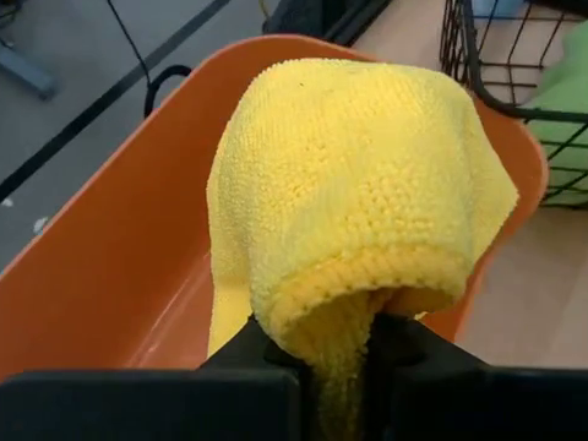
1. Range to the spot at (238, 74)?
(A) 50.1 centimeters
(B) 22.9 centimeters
B
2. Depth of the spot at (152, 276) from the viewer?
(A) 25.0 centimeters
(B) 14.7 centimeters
A
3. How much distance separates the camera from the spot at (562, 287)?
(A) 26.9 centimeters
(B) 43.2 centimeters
A
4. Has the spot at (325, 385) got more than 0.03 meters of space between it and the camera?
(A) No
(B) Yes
B
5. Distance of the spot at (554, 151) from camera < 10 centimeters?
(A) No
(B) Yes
A
